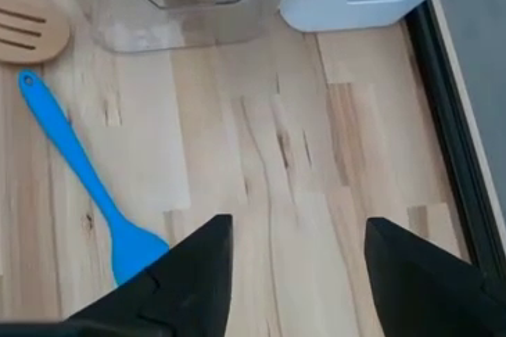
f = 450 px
Given the gripper's current pointing direction, how far ahead of the fingertips is the blue handle?
18.3 cm
In the gripper's frame of reference, is the blue handle up or down from the jaws' axis, and how much?
down 11.8 cm
The blue handle right of the gripper?
no
